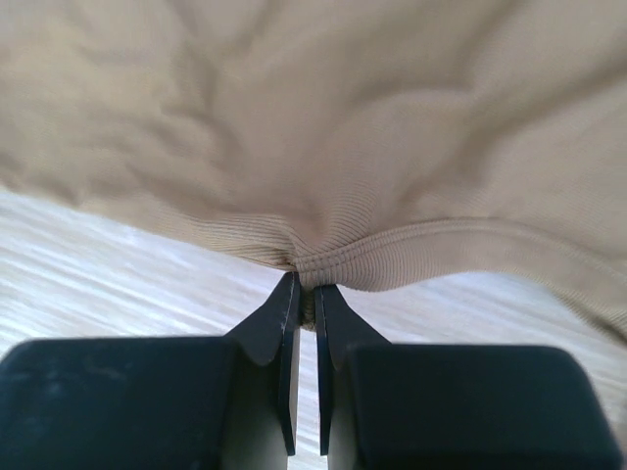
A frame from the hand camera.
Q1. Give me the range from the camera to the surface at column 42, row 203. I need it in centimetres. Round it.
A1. About 23 centimetres

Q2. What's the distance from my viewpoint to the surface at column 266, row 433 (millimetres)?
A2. About 62 millimetres

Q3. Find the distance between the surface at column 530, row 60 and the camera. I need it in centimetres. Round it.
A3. About 17 centimetres

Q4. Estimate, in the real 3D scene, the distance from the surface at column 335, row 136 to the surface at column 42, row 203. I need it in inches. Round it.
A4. About 7 inches

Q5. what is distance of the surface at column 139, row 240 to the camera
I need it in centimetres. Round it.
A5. About 23 centimetres

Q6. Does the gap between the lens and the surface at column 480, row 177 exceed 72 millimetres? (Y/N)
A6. Y

